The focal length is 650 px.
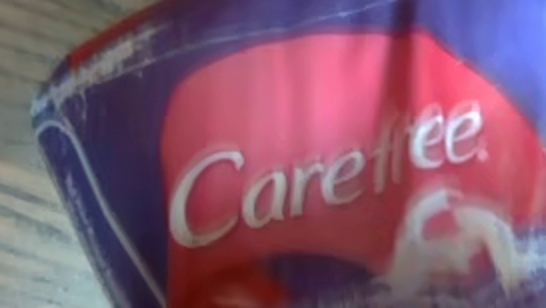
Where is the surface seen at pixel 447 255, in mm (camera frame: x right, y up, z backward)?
(22, -13, -79)

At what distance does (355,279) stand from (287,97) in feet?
0.082

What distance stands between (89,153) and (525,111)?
59 mm

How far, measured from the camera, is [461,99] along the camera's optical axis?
0.270 feet

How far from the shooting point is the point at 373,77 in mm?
84

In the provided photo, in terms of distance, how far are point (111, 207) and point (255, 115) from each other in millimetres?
24

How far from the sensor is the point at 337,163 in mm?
85

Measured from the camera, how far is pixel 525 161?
8.0 centimetres

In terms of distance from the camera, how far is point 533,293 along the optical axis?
0.077 metres

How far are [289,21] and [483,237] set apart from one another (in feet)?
0.122

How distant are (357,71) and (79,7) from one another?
0.063 meters

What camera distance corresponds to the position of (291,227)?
8.5 cm

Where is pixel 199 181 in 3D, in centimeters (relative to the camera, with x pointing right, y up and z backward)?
(-0.9, -0.4, -8.7)

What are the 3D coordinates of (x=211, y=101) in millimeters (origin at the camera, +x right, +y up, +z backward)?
(-8, 7, -88)

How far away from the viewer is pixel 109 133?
0.303 ft

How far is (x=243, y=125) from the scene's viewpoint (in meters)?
0.087

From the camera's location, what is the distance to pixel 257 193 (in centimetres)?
8.6
